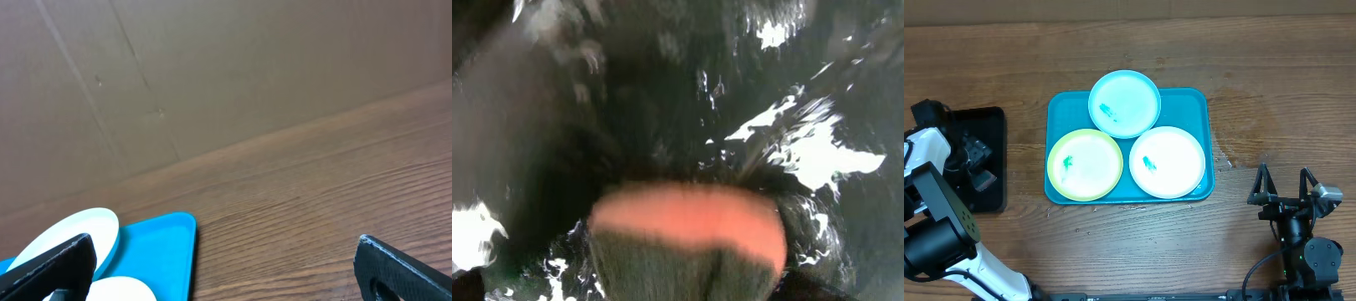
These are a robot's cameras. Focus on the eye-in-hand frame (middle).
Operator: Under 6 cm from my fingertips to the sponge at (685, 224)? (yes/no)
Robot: Yes
